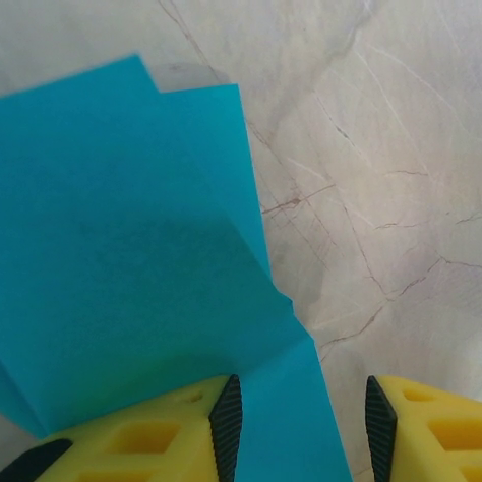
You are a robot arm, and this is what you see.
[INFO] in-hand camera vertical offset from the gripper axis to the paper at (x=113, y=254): 4.2 cm up
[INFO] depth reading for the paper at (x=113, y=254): 6.7 cm
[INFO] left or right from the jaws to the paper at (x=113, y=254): left
